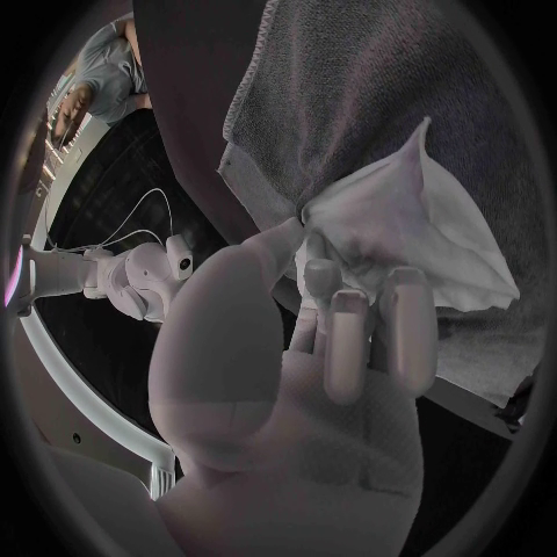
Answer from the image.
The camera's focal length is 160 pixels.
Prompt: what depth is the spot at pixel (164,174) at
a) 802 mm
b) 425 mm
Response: a

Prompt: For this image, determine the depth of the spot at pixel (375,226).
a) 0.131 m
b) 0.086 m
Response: b

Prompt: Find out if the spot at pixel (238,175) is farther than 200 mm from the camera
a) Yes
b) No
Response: b

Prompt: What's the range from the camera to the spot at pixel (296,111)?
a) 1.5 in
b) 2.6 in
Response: b

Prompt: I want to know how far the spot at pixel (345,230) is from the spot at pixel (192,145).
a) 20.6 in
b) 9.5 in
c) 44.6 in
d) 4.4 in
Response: b

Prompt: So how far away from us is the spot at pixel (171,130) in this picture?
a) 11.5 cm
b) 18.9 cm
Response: b

